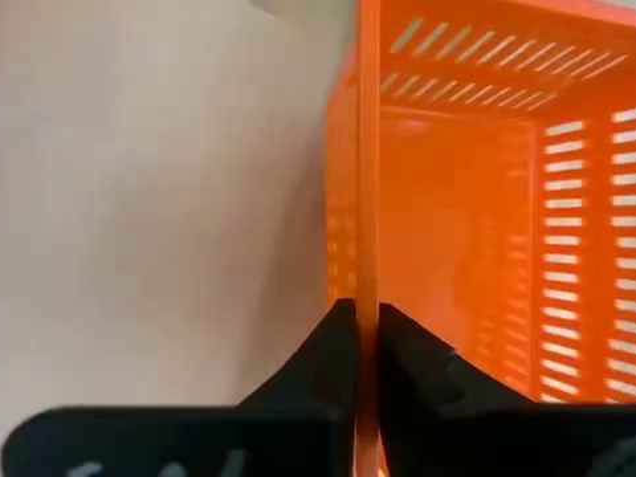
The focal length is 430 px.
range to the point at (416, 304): 7.2 inches
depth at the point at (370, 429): 3.5 inches
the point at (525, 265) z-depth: 7.6 inches
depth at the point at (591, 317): 6.8 inches
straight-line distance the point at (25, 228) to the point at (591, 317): 8.4 inches
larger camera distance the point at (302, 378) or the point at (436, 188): the point at (436, 188)
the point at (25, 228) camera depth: 5.6 inches
